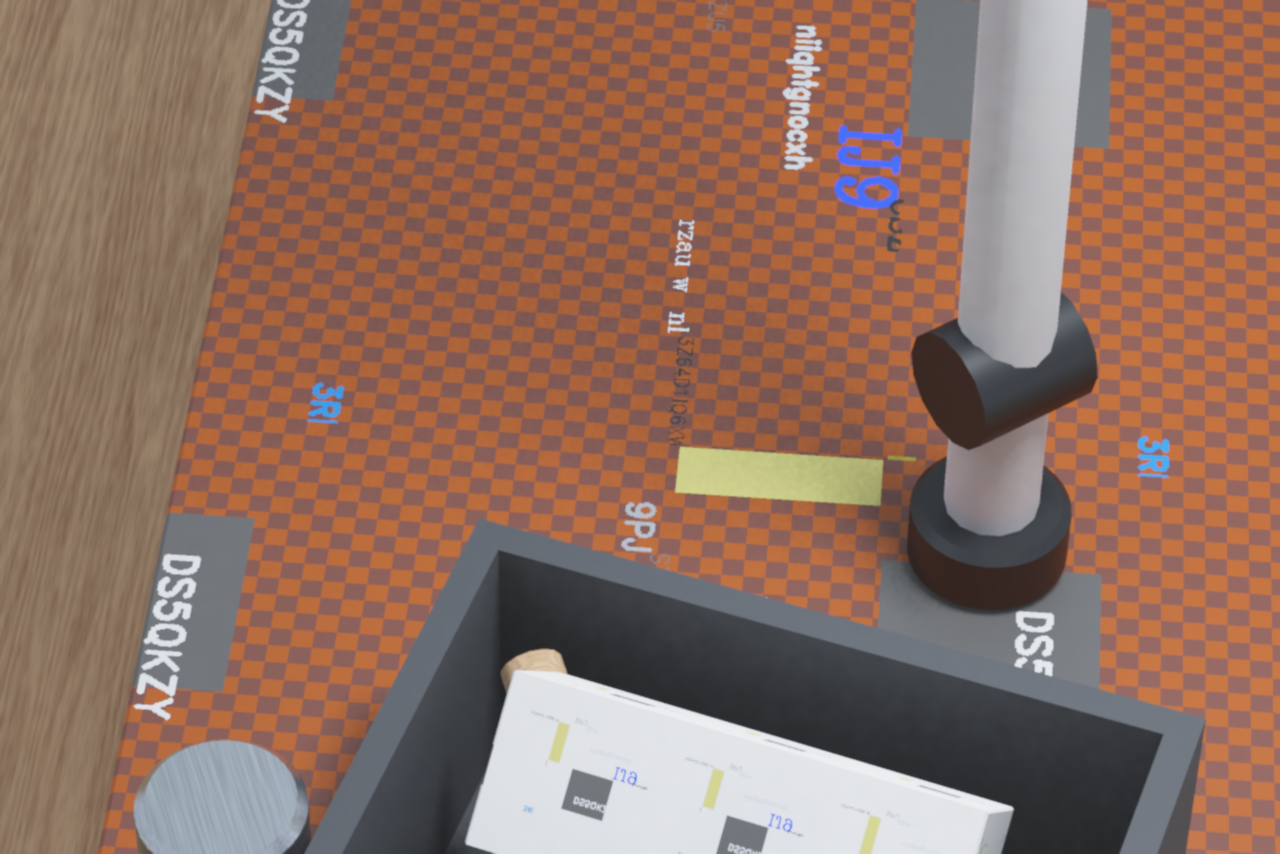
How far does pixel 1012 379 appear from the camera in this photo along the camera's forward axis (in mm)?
1912

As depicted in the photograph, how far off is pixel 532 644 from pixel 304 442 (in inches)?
8.45

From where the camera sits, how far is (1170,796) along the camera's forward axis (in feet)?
5.844

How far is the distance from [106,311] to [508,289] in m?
1.130

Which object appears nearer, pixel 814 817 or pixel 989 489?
pixel 814 817

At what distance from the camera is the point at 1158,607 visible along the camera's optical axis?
2.006 metres

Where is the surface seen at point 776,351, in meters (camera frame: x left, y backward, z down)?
(-0.061, -2.109, -0.034)

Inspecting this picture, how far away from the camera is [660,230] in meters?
2.162

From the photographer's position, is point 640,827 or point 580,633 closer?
point 640,827

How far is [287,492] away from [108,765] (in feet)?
3.071

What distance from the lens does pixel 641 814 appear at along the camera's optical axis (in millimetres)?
1743

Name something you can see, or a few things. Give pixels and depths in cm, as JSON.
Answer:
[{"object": "box", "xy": [696, 786], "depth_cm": 174.0}]

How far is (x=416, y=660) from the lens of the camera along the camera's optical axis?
182.4cm

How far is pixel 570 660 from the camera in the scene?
189.7 cm

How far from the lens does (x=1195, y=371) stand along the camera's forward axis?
2.103 m

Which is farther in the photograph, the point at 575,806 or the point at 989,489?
the point at 989,489

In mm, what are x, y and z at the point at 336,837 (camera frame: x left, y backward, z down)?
(114, -1764, 154)

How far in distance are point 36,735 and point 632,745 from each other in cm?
127.8
